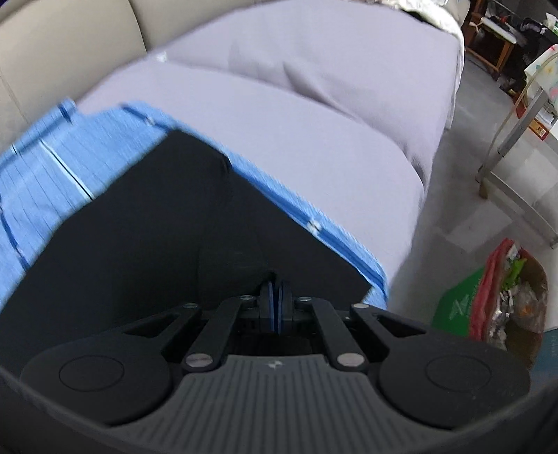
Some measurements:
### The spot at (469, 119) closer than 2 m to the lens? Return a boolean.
True

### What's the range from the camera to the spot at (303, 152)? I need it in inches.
8.9 in

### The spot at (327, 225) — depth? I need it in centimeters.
18.4 cm

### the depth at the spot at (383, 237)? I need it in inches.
7.9 in

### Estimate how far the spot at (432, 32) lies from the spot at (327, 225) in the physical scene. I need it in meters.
0.734 m

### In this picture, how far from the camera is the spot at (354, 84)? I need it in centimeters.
29.8 cm

